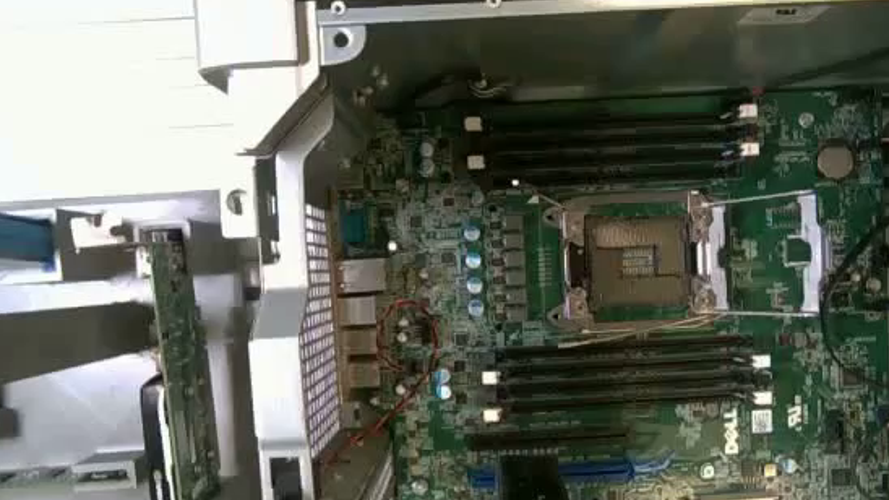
> Check this for me: is the square chip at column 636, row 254 wider than 32 millimeters?
yes
> How should the square chip at column 636, row 254 be displaced, using the camera's left/right, up/down and forward/back directions, so that it sits where the motherboard at column 583, row 281 is?
left 30 millimeters, down 15 millimeters and back 1 millimeter
